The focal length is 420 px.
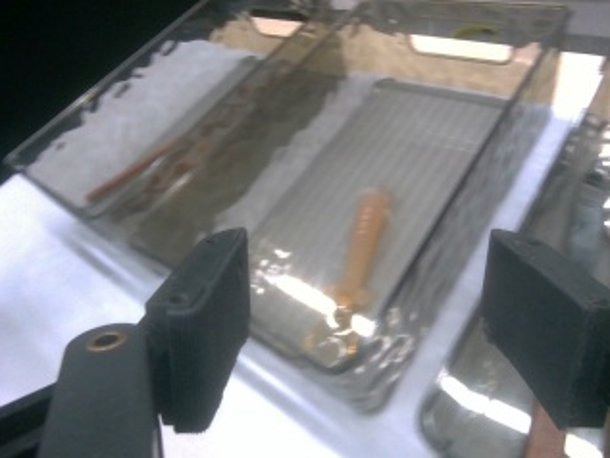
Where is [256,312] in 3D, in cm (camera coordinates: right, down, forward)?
(-3.1, 5.4, 27.4)

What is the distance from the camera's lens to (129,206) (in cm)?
27.4

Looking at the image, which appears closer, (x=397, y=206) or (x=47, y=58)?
(x=397, y=206)

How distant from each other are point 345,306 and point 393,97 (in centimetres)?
20.1

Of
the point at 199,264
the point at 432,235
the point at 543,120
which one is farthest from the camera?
the point at 543,120

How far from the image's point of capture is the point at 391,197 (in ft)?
0.97

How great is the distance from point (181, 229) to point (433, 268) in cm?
18.7

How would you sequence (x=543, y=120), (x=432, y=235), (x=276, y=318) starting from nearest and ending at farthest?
(x=432, y=235) → (x=276, y=318) → (x=543, y=120)

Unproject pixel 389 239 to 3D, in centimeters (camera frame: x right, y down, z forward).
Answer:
(5.6, 0.7, 27.5)

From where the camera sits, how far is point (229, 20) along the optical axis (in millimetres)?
453

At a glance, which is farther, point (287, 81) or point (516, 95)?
point (287, 81)

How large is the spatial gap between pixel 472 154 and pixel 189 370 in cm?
27.9

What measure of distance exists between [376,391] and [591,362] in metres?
0.14

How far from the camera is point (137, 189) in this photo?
0.27m

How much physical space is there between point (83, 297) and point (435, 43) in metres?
0.34

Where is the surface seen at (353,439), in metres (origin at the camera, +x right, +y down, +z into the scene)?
(0.025, 0.108, 0.212)

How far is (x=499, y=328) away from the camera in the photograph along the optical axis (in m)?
0.09

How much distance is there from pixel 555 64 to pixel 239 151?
0.22m

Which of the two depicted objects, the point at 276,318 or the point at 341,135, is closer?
the point at 276,318

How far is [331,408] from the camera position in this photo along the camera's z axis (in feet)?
0.74

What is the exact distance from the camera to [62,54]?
0.53 meters

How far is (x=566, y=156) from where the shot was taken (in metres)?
0.26

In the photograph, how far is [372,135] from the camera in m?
0.34
